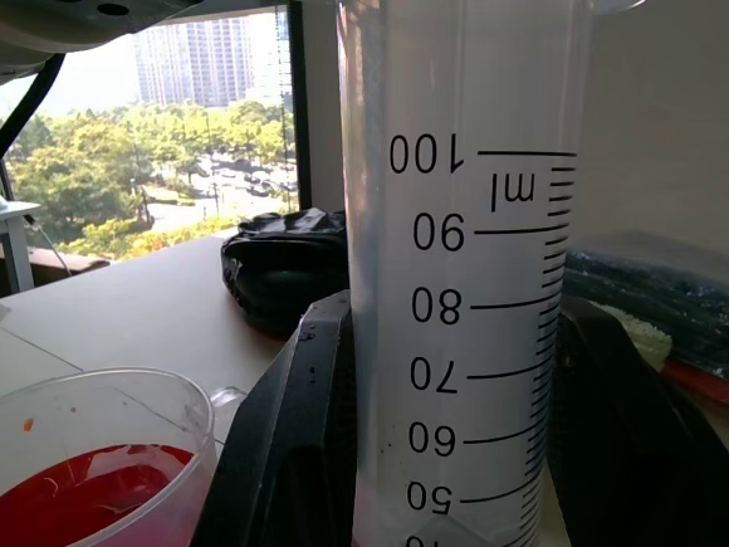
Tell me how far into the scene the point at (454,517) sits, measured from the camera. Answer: 7.6 centimetres or so.
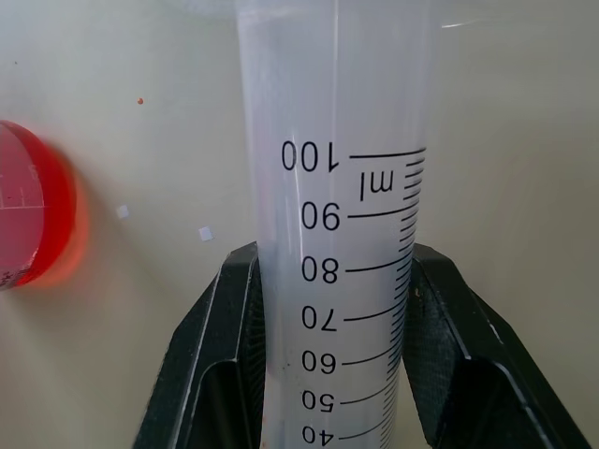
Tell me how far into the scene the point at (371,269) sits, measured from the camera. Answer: 6.7 centimetres or so.
